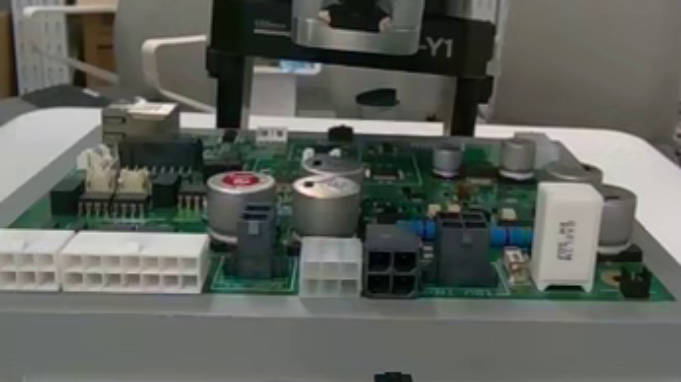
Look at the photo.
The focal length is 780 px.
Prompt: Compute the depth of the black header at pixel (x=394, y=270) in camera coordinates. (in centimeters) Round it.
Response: Roughly 18 cm from the viewpoint.

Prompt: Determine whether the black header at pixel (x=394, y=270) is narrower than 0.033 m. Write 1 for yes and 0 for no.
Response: 1

